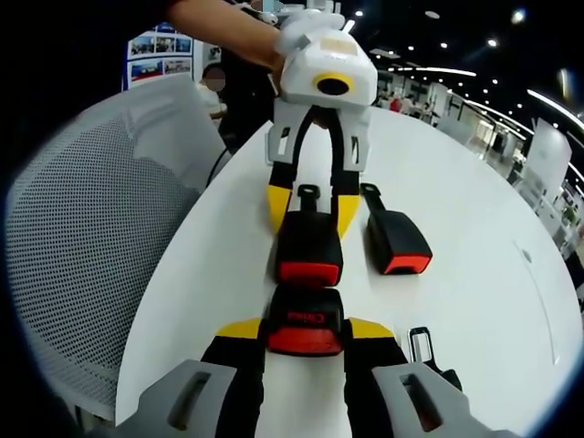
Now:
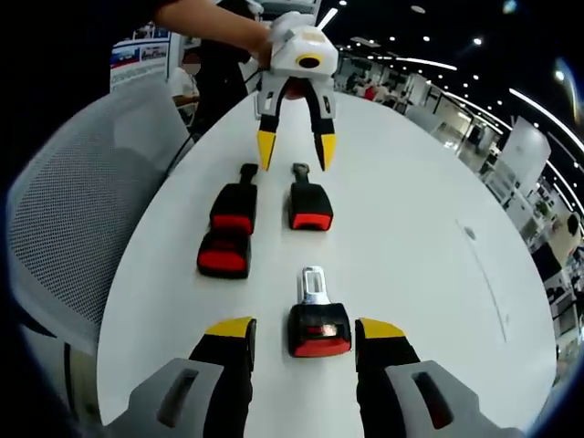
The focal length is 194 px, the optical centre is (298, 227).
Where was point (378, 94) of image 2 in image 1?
[403, 107]
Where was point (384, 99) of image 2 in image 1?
[409, 112]
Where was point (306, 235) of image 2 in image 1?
[396, 281]
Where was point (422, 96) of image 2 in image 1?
[445, 106]
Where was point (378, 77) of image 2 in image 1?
[400, 89]
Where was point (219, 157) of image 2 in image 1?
[266, 175]
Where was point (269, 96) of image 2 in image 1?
moved
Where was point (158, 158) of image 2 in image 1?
[188, 174]
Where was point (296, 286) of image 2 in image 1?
hidden
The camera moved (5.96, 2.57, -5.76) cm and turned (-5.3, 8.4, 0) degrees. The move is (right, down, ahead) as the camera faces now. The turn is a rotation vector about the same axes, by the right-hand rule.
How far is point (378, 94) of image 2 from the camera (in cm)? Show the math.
In image 1: (403, 107)
Lens distortion: too large to triangulate
Estimated depth ~ 412.9 cm
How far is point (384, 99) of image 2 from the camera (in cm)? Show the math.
In image 1: (409, 112)
Lens distortion: too large to triangulate
Estimated depth ~ 413.0 cm
